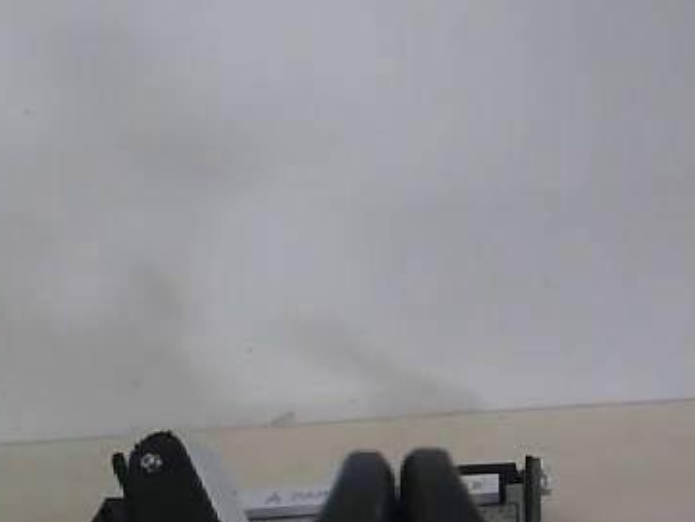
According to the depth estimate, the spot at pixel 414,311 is 68.2 cm from the camera.
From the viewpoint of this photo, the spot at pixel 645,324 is 65.5 cm away.
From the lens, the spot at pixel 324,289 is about 68.7 cm away.
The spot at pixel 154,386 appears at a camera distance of 75.1 cm.
